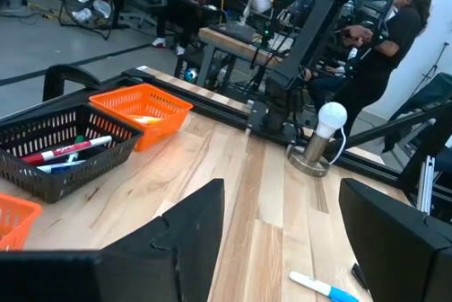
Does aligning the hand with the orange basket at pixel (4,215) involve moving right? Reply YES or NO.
NO
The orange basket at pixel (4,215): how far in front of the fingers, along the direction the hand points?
12.0 centimetres
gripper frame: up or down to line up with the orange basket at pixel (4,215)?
down
